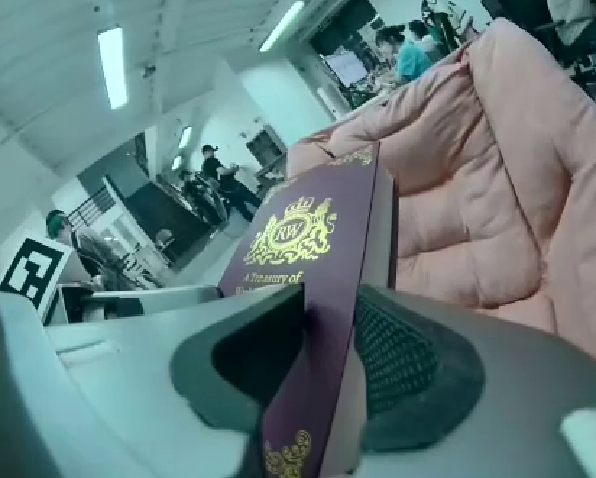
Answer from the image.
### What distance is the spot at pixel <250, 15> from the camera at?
Around 7.3 feet.

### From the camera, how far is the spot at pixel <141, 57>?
Roughly 5.9 feet.

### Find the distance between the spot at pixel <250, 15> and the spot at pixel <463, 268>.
That's roughly 13.1 feet.

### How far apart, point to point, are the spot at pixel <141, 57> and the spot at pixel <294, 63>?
approx 10.0 feet

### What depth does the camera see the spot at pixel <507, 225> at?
Looks like 1.0 feet.

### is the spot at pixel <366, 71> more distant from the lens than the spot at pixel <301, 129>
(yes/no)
No

